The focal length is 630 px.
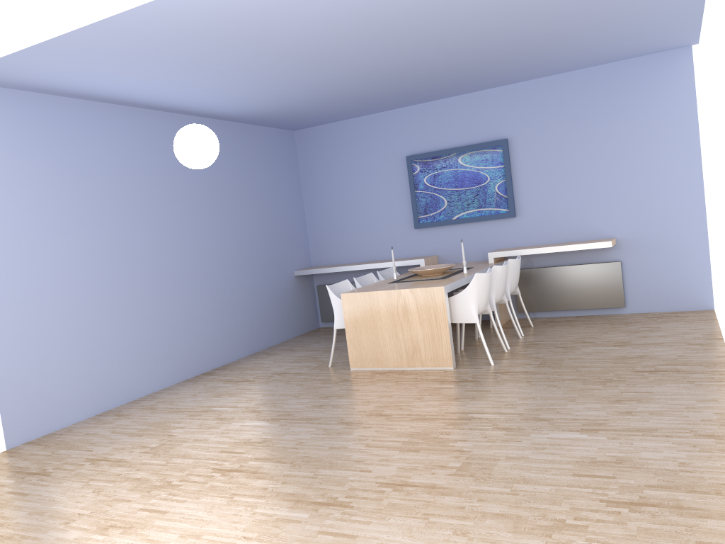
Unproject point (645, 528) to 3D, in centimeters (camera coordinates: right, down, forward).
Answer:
(110, 100, 245)

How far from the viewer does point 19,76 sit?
4.58 meters

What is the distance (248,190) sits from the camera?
747 cm

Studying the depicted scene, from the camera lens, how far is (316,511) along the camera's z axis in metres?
2.96

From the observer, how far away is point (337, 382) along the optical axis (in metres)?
5.40

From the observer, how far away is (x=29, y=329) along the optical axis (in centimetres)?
485

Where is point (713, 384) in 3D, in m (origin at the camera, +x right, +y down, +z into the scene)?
(2.29, 0.73, 4.10)

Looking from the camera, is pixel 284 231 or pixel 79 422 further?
pixel 284 231

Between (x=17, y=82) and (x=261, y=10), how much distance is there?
2.16 metres

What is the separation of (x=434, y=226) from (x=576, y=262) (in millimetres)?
1710

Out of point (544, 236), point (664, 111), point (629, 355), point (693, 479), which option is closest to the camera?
point (693, 479)

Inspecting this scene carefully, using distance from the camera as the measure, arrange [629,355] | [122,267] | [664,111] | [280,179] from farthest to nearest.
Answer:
[280,179] → [664,111] → [122,267] → [629,355]

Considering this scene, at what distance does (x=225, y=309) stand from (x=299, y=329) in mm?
1484

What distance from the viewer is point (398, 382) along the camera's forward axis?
17.0 feet

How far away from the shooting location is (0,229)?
15.4 ft

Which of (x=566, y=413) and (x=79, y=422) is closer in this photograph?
(x=566, y=413)

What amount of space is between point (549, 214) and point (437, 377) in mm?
2914

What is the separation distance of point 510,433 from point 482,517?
1.04 meters

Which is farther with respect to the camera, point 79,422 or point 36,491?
point 79,422

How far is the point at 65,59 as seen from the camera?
14.2 ft

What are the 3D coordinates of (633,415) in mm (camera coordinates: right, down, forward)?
(1600, 847, 3711)

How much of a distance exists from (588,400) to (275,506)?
217 cm

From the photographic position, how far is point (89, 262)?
5.39 meters
